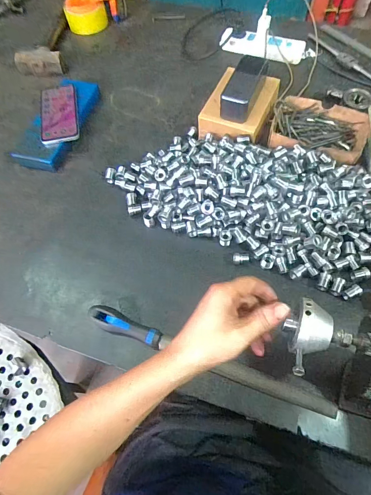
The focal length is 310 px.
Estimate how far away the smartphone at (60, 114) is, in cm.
66.0
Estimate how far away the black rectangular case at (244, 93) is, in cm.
59.5
